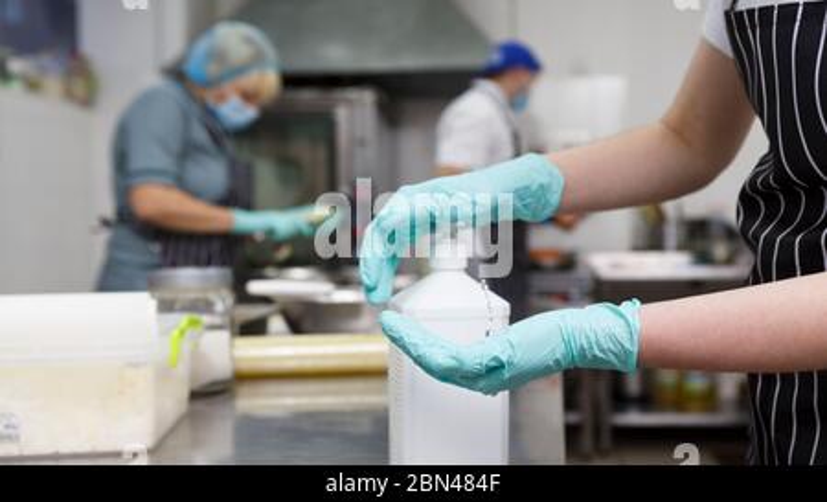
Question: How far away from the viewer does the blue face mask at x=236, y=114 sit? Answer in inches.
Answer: 108.5 in or so.

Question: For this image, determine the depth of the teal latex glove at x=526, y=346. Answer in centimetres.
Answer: Approximately 132.6 cm.

